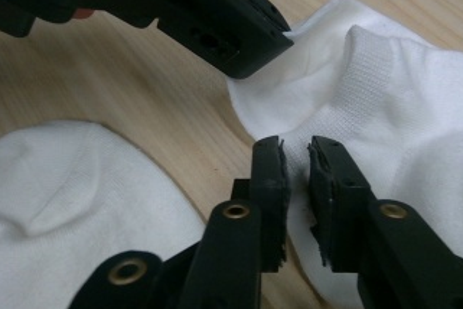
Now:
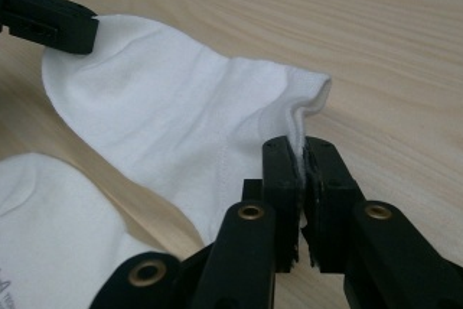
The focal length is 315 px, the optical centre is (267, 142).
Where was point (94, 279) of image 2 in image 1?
out of view
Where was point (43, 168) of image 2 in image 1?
[112, 157]
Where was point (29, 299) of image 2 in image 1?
out of view
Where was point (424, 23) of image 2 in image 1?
out of view
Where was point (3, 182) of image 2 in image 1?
[46, 164]
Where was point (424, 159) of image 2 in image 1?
out of view
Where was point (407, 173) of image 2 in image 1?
out of view
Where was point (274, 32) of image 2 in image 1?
out of view
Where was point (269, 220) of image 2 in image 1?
on the gripper
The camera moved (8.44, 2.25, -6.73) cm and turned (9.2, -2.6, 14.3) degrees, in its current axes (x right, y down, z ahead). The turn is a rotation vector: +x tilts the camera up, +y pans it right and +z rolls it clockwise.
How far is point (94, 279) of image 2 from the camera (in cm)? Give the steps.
Match in image 1: out of view, so can't triangulate
Estimated depth ~ 14.4 cm
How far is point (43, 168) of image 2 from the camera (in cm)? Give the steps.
Match in image 1: (112, 157)
Lens distortion: small
Without the rotation = (112, 157) rotated by (-9.2, 2.6, -14.3) degrees = (140, 244)
Parallax in x = 140 - 43 = 97 px
Pixels from centre = 140 - 267 = -127 px
Depth = (focal length * move right - pixels from centre * move ahead) / parallax = (315 * 8.44 - (-127) * (-6.73)) / 97 = (2658.6 - 854.71) / 97 = 1803.89 / 97 = 18.6 cm
